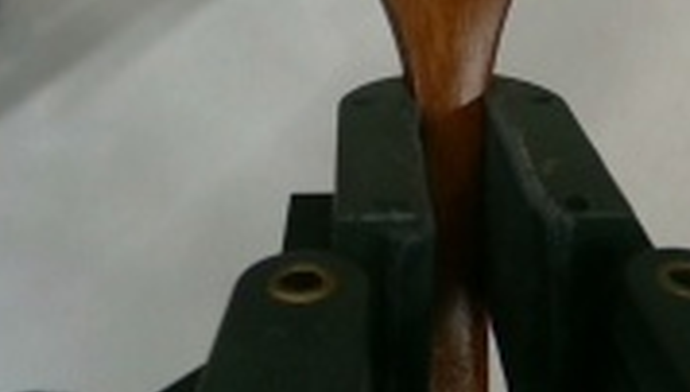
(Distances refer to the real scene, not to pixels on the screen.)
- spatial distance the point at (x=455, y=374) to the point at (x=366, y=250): 2.2 cm
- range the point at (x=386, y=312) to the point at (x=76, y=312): 12.3 cm
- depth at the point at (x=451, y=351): 9.1 cm
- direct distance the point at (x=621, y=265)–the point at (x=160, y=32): 14.8 cm
